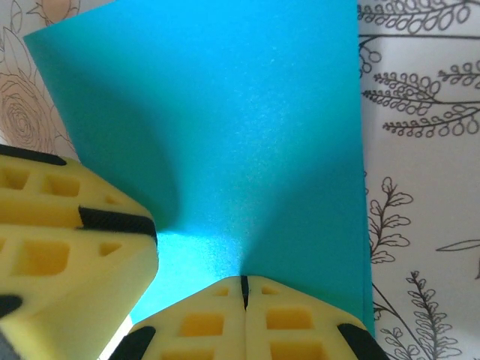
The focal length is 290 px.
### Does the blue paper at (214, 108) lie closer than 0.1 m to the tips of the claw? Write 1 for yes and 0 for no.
1

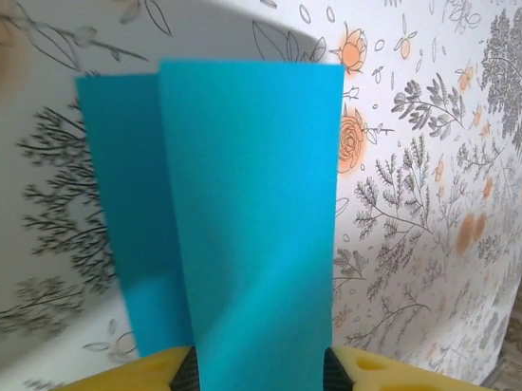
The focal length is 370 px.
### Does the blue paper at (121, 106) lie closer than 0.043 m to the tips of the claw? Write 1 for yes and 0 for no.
0

